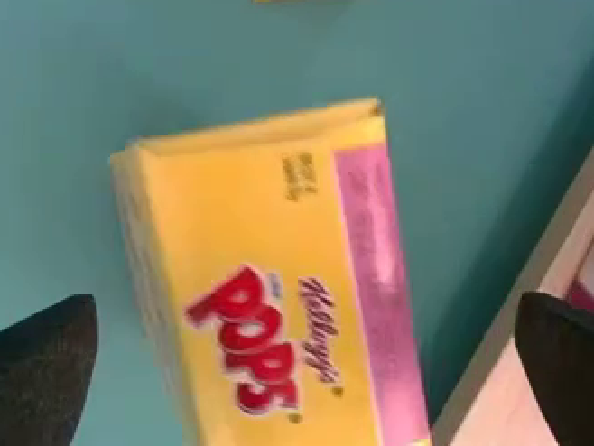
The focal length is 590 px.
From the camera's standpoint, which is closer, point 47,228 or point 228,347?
point 228,347

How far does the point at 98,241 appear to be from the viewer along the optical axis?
18.8 centimetres

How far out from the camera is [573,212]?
0.710 feet

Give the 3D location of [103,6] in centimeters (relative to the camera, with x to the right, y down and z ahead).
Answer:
(-6.2, -6.9, 18.5)

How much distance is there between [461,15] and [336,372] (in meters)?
0.18

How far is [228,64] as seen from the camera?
20.0 centimetres

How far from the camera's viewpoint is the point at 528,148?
244 millimetres

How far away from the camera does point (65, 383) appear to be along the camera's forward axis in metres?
0.09

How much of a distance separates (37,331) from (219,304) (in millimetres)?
28

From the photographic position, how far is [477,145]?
0.24m

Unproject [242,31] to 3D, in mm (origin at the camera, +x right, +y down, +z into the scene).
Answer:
(-19, -65, 201)

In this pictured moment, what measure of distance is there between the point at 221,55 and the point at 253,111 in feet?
0.07

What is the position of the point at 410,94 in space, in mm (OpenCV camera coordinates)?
(43, -48, 225)

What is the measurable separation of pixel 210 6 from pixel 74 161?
69 millimetres

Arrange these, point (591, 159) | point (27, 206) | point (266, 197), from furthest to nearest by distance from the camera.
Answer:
point (591, 159) → point (27, 206) → point (266, 197)

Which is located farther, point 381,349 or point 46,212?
point 46,212

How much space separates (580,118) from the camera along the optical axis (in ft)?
0.83

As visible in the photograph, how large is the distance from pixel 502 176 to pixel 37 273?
7.04 inches

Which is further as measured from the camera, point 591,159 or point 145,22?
point 591,159

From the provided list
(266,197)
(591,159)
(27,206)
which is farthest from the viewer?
(591,159)

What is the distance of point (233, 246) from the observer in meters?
0.09

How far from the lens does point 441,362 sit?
23.6 centimetres

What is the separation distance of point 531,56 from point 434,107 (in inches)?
1.97
